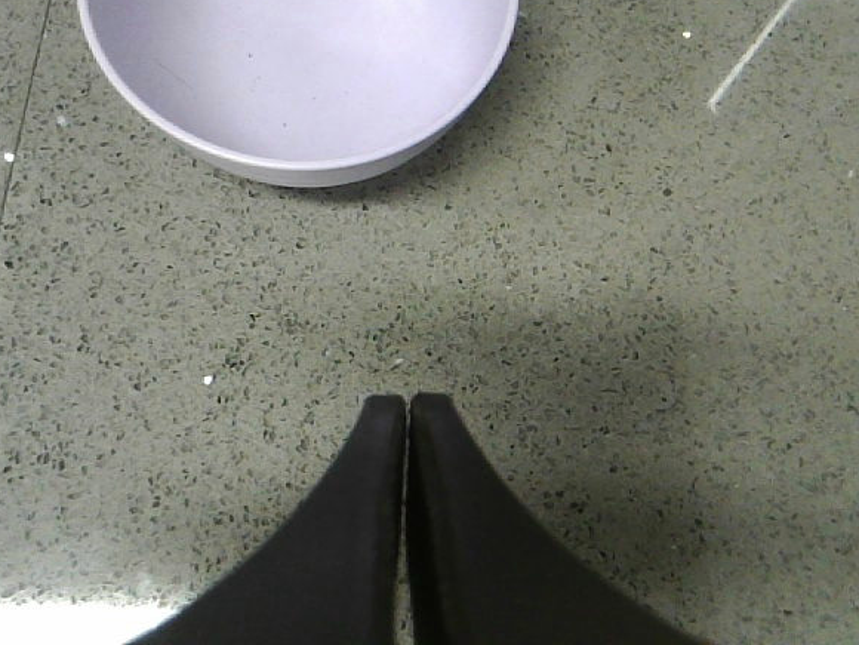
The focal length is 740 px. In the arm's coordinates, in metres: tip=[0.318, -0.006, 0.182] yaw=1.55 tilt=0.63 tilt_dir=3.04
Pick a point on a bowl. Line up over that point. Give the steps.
Bowl: pixel (307, 60)
Going straight down, the gripper lands at: (378, 454)
Error right in the picture ≈ -0.029 m
Error up in the picture ≈ 0.140 m
Picture right, in the arm's axes = (cos(yaw), sin(yaw)) = (cos(1.55), sin(1.55)) = (0.021, 1.000)
Picture up, in the arm's axes = (-sin(yaw), cos(yaw)) = (-1.000, 0.021)
Move = error right × picture right + error up × picture up = -0.029 × (0.021, 1.000) + 0.140 × (-1.000, 0.021) = (-0.141, -0.026) m
Goal = tip + move = (0.318, -0.006) + (-0.141, -0.026) = (0.177, -0.032) m
Distance to move = √((-0.141)² + (-0.026)²) = 0.143 m
Already lined up (within 0.02 m)? 0.143 ≥ 0.02, so no
